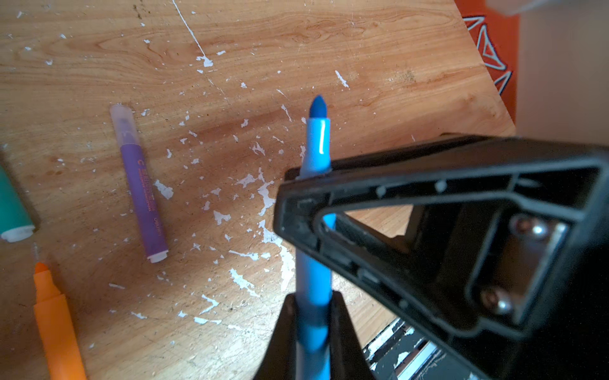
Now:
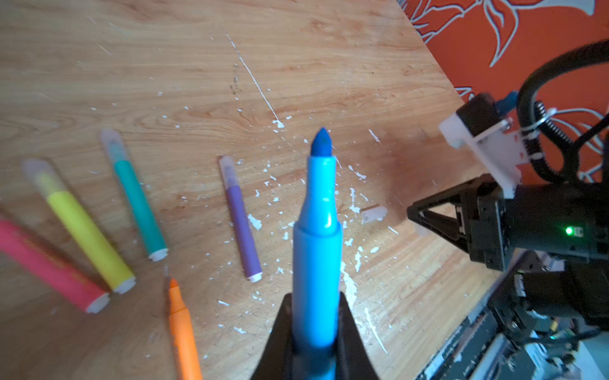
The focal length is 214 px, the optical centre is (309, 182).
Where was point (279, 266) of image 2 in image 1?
[196, 241]
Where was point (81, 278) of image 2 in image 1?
out of view
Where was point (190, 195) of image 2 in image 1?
[70, 156]
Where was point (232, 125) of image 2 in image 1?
[135, 63]
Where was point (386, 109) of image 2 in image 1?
[362, 43]
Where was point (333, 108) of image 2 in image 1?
[287, 41]
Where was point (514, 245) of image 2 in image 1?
moved
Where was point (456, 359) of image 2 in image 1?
[406, 332]
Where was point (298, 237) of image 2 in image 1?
moved
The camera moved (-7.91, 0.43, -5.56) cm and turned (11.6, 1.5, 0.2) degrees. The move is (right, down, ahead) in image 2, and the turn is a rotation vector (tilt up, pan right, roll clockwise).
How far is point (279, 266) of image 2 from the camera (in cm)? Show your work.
Same point in image 1: (196, 241)
Lens distortion: small
With the camera's turn undone = (196, 241) rotated by (-11.6, -1.5, -0.2) degrees = (179, 293)
Disparity in x = 179 - 279 = -100 px
Pixels from centre = 179 - 309 = -130 px
Depth = (focal length * move right - pixels from centre * move ahead) / disparity = (214 * (-7.91) - (-130) * (-5.56)) / (-100) = (-1692.74 - 722.8) / (-100) = -2415.54 / (-100) = 24.2 cm
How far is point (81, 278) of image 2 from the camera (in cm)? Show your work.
Same point in image 1: out of view, so can't triangulate
Depth ~ 17.0 cm
